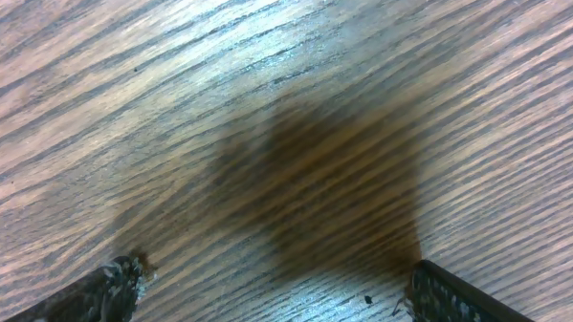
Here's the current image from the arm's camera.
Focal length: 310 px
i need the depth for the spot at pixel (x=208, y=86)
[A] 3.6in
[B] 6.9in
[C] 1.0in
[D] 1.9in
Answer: A
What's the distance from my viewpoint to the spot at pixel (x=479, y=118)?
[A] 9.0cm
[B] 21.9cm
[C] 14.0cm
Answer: A
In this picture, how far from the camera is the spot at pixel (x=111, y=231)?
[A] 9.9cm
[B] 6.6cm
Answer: A
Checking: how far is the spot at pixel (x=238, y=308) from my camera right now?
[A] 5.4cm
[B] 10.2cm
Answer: B
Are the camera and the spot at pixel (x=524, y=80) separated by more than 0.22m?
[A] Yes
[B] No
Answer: B
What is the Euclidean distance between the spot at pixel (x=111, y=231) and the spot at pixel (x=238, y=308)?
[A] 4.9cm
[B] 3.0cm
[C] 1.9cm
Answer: A
